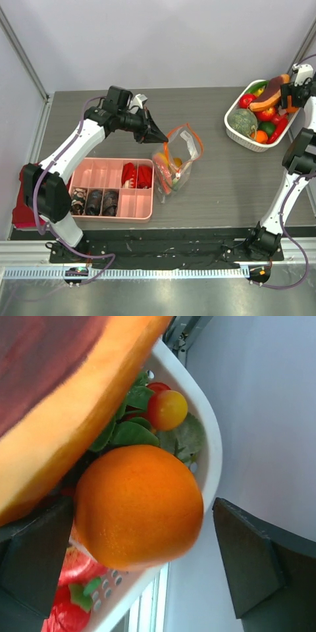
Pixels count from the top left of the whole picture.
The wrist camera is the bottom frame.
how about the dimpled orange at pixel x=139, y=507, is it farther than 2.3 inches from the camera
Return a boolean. True
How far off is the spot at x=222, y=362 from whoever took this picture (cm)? 20.3
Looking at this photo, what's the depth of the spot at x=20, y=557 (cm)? 8.7
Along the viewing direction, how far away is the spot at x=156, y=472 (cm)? 13.2
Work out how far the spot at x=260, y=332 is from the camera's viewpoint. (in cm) 15.8
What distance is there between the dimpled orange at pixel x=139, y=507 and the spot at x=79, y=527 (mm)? 38
